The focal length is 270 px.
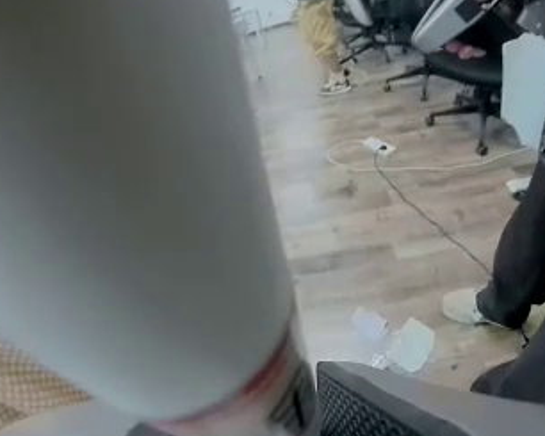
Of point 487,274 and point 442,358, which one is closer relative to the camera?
point 442,358

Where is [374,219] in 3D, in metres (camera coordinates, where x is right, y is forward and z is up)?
(0.458, 1.154, -0.005)

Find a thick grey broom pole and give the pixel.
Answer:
[75,100]

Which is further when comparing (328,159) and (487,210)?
(328,159)

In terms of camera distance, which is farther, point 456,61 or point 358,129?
point 358,129

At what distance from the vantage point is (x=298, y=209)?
52.65 inches

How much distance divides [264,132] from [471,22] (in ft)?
6.21

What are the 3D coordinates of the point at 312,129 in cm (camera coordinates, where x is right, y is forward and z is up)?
(27.7, 184.1, 63.1)

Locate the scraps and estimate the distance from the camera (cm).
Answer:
(403, 344), 77.2 cm

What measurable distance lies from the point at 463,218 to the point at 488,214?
123mm

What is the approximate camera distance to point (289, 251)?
1.18 m

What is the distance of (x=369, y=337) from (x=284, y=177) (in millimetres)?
1004

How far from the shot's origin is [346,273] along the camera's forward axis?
3.342ft

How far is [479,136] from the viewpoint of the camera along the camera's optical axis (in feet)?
4.12

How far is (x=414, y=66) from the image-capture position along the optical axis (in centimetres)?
218.5

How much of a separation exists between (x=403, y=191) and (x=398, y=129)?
1.930ft

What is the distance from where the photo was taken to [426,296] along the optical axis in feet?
2.80

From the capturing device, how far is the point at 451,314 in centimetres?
77.0

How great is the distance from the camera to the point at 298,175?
1521 mm
